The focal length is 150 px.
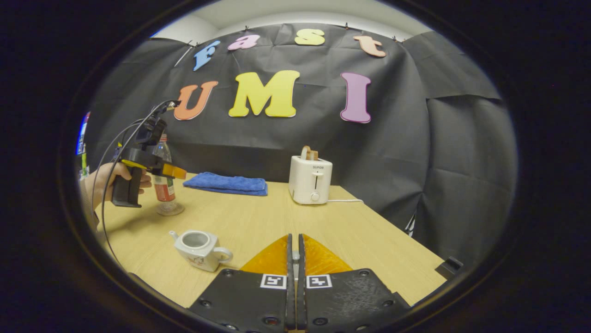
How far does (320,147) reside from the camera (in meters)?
0.69

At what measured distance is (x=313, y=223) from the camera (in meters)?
0.37

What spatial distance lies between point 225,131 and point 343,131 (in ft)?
1.92

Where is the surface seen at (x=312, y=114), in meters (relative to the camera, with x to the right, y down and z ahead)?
(0.079, -0.292, 0.655)

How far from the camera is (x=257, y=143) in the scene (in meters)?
0.69

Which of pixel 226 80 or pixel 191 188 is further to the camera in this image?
pixel 226 80

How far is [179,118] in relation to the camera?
2.123 feet

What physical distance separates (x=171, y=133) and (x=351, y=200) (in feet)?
3.52

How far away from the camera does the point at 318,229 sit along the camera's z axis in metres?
0.33

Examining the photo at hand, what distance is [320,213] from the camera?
16.89 inches

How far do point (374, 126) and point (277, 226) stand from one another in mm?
645

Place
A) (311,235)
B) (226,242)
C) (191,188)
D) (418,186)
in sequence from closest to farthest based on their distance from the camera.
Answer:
(226,242)
(311,235)
(191,188)
(418,186)

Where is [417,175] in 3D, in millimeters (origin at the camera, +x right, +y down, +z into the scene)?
(599, 33, 553)

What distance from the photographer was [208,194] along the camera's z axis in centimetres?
47.0

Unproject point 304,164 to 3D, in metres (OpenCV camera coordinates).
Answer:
(0.027, -0.017, 0.475)

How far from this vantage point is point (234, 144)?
2.237 feet

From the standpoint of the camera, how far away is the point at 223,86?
2.122 feet

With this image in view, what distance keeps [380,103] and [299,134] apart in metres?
0.45

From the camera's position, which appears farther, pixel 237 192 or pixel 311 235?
pixel 237 192

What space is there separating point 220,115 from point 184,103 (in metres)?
0.34

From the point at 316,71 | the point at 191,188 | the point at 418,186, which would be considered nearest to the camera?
the point at 191,188

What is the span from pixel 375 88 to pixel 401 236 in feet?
2.41

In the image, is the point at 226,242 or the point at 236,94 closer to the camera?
the point at 226,242
